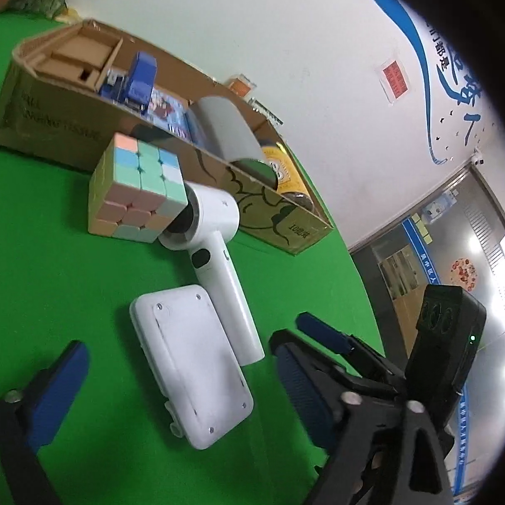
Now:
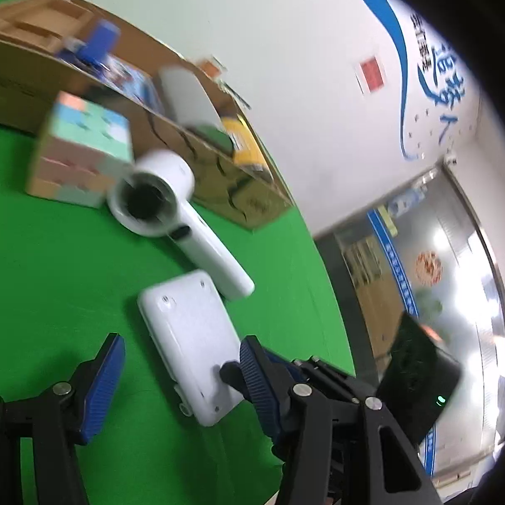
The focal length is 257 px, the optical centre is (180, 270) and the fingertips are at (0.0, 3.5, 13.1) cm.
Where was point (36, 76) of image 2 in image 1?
[85, 116]
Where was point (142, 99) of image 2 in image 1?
[186, 132]
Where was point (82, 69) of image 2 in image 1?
[130, 108]
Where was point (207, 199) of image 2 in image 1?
[252, 227]
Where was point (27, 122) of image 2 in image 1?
[77, 158]
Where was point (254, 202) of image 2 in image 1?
[296, 227]
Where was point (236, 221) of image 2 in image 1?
[279, 245]
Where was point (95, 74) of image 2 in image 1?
[142, 111]
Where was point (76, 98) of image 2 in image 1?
[127, 139]
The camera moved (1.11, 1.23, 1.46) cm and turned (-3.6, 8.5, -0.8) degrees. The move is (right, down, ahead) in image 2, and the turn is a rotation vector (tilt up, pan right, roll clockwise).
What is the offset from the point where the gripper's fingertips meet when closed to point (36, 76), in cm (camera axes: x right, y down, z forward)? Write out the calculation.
In image 1: (85, 116)
Lens distortion: too large to triangulate
Estimated depth ~ 11.3 cm
Right of the camera ~ -9.5 cm
Down from the camera ~ -12.8 cm
From the fingertips = (right, down, depth) - fingertips = (-9.5, -12.8, 11.3) - (0.0, 3.5, 13.1) = (-9.5, -16.3, -1.8) cm
Would closing now pinch that exact spot? no
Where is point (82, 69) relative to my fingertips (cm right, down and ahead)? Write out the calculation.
In image 1: (130, 108)
Lens distortion: too large to triangulate
Estimated depth ~ 13.5 cm
Right of the camera ~ -7.1 cm
Down from the camera ~ -14.7 cm
From the fingertips = (right, down, depth) - fingertips = (-7.1, -14.7, 13.5) - (0.0, 3.5, 13.1) = (-7.1, -18.2, 0.4) cm
Would closing now pinch that exact spot? no
